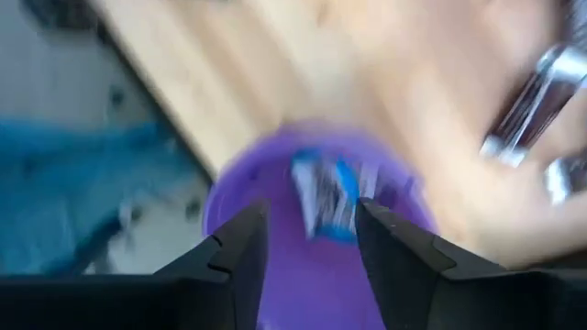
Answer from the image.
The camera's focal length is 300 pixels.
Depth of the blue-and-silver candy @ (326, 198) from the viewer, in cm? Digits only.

26.5

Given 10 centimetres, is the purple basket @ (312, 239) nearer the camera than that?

No.

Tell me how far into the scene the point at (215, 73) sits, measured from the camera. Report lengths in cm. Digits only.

28.5

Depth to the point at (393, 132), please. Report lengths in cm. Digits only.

25.1

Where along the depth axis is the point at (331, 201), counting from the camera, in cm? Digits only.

26.5

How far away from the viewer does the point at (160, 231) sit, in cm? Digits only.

147.9

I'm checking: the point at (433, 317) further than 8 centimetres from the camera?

No.

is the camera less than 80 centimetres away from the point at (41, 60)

No.

